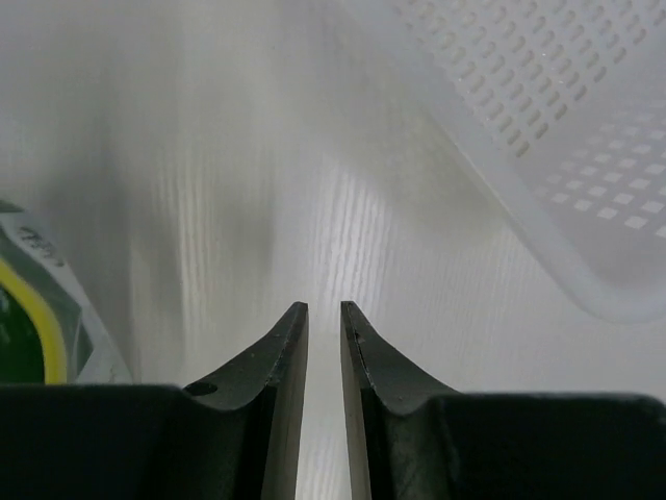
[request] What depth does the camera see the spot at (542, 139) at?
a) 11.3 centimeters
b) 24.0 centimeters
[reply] b
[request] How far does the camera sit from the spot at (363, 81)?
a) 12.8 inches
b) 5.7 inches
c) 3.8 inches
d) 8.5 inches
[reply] d
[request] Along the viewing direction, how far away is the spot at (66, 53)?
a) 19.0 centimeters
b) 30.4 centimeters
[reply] a
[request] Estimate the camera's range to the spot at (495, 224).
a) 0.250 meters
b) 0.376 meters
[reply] a
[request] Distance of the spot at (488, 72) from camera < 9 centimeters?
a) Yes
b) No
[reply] b
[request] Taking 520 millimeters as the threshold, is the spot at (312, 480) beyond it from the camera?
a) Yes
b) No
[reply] b
